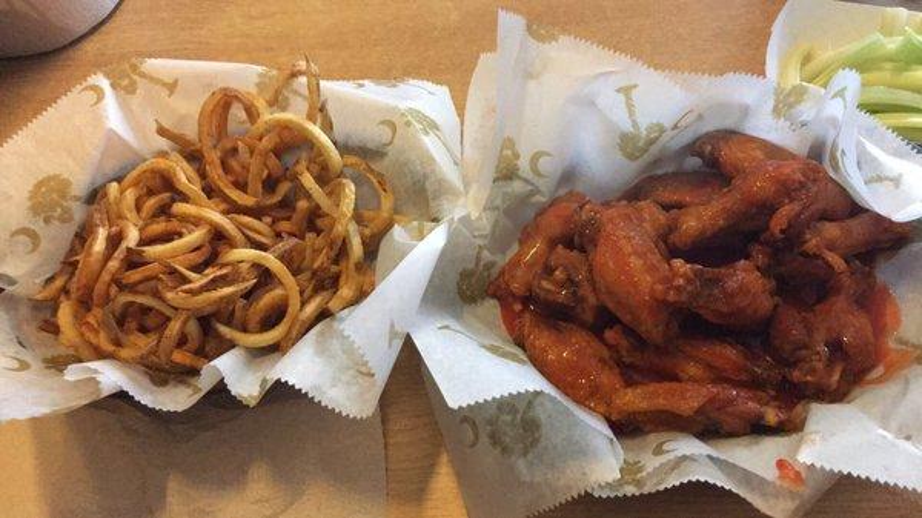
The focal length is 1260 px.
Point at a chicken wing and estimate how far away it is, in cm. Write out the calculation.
Location: (692, 360)
Opposite edges: (606, 343), (779, 372)
Size in the image = √((779 − 606)² + (372 − 343)²) = 175 px
True size ≈ 8.0 cm
Depth = focal length × true size / size in the image = 1260 × 8.0 / 175 = 57.6 cm
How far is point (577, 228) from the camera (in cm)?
59.6
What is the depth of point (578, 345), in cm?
57.9
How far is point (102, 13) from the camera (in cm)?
74.5
